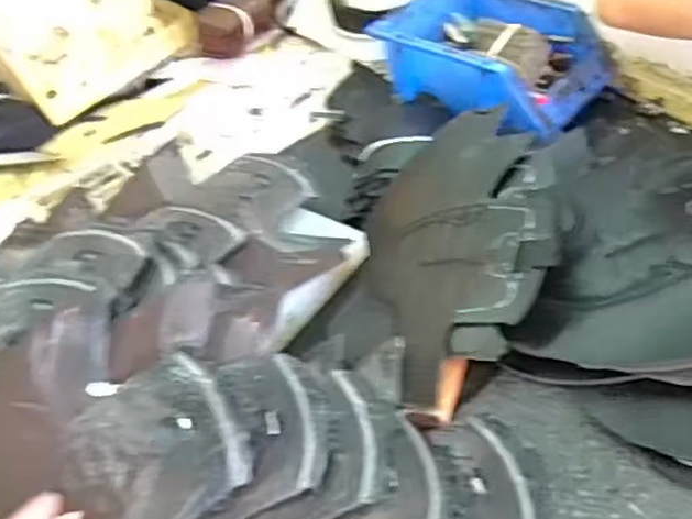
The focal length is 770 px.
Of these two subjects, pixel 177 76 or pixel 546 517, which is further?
pixel 177 76

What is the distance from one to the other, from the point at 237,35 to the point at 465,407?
48.7 centimetres

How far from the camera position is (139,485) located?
422mm

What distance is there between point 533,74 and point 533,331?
0.25 meters

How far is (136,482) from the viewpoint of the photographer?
42.2 centimetres

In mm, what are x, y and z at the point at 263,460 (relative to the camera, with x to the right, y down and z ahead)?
(-39, 103, 419)

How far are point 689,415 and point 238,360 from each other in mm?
250

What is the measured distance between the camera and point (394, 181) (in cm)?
56.4

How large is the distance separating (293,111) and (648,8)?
1.127 feet

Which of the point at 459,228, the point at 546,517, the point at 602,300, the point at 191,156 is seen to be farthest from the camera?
the point at 191,156

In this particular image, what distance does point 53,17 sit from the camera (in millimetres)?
664

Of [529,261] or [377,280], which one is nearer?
[529,261]

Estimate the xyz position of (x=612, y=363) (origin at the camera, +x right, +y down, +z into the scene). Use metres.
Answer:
(0.148, 0.058, 0.411)

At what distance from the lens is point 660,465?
15.09 inches

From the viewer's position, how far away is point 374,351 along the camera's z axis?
461 millimetres

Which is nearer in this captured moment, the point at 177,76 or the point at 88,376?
the point at 88,376

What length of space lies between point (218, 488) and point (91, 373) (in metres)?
0.10

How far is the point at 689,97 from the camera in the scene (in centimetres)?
58.7

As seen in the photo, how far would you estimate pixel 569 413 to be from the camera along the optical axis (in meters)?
0.41

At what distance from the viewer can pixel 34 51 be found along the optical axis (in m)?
0.67

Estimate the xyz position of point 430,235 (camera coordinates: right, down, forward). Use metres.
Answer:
(0.058, -0.016, 0.509)

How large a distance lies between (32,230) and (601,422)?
40.4 cm

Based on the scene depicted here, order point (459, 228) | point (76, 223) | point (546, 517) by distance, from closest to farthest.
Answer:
point (546, 517)
point (459, 228)
point (76, 223)
